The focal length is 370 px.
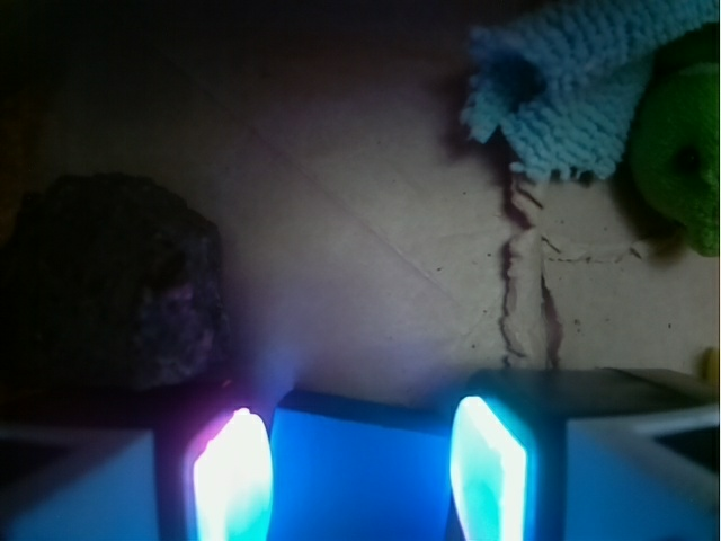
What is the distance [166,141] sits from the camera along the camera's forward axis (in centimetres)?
9.9

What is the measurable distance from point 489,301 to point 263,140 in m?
0.07

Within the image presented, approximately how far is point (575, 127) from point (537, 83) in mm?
21

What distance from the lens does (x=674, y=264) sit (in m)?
0.10

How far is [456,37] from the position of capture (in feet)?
0.33

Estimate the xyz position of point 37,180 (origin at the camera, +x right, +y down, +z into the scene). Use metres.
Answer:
(-0.085, -0.026, 0.097)

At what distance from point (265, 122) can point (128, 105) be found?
0.128ft

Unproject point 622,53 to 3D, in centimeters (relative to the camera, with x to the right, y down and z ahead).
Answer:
(5.1, -4.0, 6.1)

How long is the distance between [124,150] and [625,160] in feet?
0.46

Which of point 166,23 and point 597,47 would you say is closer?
point 597,47

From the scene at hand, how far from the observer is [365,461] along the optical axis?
0.255 ft

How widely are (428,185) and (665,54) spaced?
0.07 metres

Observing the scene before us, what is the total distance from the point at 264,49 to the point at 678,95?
0.11 metres

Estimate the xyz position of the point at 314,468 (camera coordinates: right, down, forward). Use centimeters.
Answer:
(-0.6, 4.1, 7.8)

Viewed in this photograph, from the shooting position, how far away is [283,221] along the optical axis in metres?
0.10

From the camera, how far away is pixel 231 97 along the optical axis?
0.327ft

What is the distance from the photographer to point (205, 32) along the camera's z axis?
0.330 ft

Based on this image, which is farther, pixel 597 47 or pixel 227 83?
pixel 227 83

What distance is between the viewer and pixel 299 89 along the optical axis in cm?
10.0

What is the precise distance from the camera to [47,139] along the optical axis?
3.84 inches
